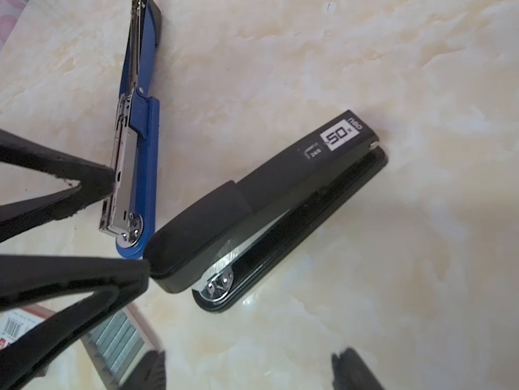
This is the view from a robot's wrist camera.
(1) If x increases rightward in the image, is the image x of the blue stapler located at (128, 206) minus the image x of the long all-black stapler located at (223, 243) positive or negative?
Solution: negative
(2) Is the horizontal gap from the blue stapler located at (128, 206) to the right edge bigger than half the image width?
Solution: yes
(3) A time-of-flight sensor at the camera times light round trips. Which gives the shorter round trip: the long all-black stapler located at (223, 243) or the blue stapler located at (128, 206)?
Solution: the long all-black stapler
